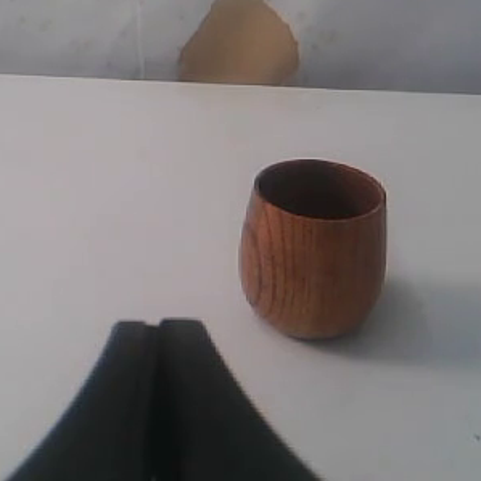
Q: What's the grasp width for the wooden cup in centimeters?
A: 7.2 cm
